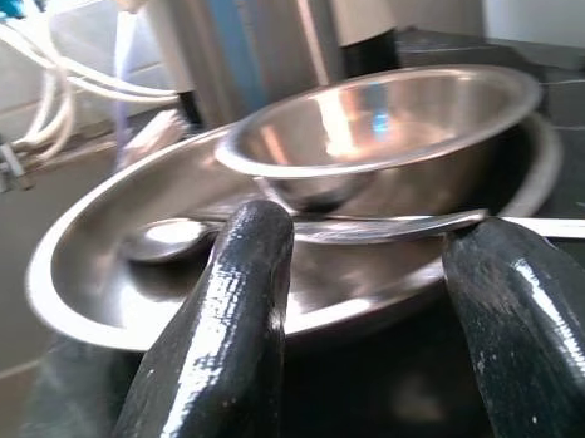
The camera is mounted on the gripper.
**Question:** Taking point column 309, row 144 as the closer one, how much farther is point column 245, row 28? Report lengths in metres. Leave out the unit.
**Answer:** 0.081

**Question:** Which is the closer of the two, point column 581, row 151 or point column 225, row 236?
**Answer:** point column 225, row 236

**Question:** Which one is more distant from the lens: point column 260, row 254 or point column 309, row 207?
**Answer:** point column 309, row 207

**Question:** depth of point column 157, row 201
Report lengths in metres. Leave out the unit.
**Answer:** 0.259

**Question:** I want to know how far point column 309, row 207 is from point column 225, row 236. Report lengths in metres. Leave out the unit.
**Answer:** 0.101

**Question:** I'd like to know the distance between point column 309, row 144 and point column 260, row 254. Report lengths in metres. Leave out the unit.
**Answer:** 0.169

